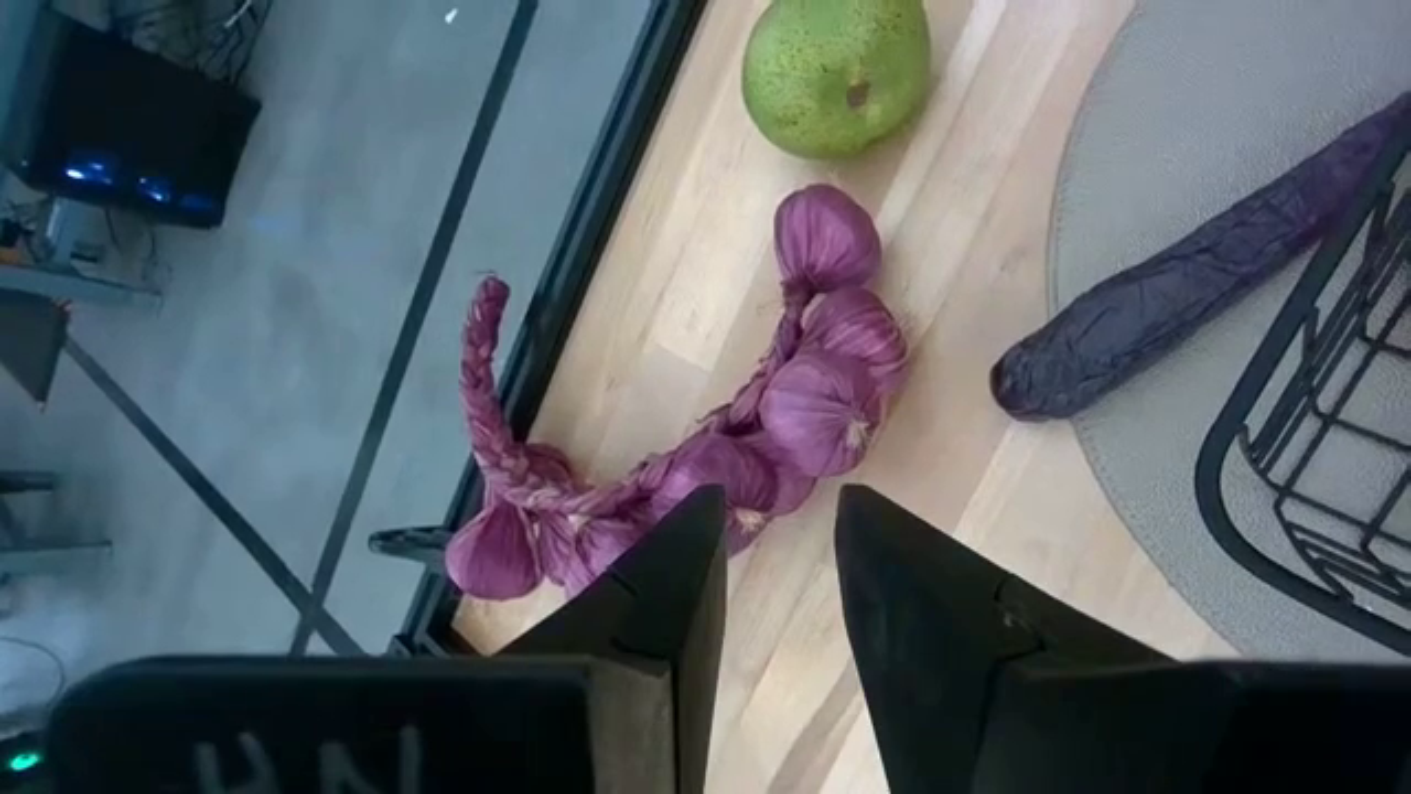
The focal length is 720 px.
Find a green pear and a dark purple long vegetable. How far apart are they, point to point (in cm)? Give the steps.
Green pear: pixel (834, 71), depth: about 28.7 cm
Dark purple long vegetable: pixel (1202, 263), depth: about 24.4 cm
Difference across the image: about 14.7 cm
Depth difference = 28.7 - 24.4 = 4.3 cm
Total distance = sqrt(difference across the image^2 + depth difference^2) = sqrt(14.7^2 + 4.3^2) = 15.3 cm
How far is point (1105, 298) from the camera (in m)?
0.255
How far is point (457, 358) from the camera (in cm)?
183.3
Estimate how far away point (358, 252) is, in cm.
210.9
